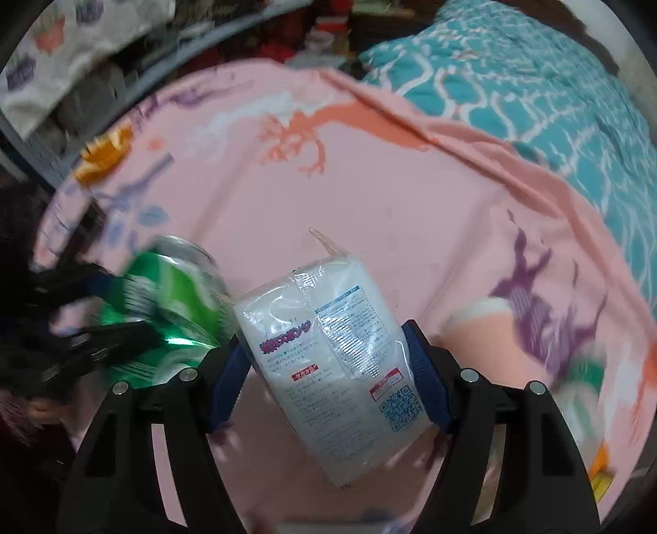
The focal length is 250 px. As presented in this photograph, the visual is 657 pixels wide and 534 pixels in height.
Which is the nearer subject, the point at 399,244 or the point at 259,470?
the point at 259,470

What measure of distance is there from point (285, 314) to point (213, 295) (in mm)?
69

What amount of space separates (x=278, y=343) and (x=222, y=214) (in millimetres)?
155

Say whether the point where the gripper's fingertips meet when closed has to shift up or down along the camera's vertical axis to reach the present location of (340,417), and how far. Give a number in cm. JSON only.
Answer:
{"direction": "down", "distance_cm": 2.5}

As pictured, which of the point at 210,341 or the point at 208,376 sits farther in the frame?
the point at 210,341

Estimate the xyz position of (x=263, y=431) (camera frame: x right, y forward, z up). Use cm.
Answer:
(-4.2, 13.4, -10.8)

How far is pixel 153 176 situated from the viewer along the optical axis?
239mm

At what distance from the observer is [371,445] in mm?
86

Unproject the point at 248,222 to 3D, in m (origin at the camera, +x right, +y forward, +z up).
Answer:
(-0.066, 0.201, 0.035)

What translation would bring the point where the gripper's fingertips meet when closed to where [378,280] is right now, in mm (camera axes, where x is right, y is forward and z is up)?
(34, 46, 25)

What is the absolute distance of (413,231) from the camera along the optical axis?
191mm

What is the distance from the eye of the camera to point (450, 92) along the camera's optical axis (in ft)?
0.929

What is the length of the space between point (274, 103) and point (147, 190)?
19.8 centimetres

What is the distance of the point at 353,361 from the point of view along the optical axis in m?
0.095

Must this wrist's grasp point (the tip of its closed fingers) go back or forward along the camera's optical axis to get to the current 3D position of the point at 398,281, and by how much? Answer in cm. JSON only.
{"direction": "forward", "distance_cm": 4.5}

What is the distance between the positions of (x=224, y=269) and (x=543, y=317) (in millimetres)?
270

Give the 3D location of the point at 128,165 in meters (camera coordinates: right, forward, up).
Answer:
(-0.281, 0.253, 0.139)

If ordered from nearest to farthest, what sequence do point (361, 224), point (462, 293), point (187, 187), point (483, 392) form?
1. point (483, 392)
2. point (462, 293)
3. point (361, 224)
4. point (187, 187)

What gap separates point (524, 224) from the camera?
0.190 m

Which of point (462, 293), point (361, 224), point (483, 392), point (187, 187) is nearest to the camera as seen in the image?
point (483, 392)

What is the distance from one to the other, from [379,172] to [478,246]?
4.36 inches

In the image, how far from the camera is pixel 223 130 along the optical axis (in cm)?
26.6

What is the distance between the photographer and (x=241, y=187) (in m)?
0.218

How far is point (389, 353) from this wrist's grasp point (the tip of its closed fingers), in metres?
0.039

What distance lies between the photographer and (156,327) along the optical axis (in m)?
0.119

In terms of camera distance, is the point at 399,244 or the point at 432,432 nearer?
the point at 432,432

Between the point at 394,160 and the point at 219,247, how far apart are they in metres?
0.181
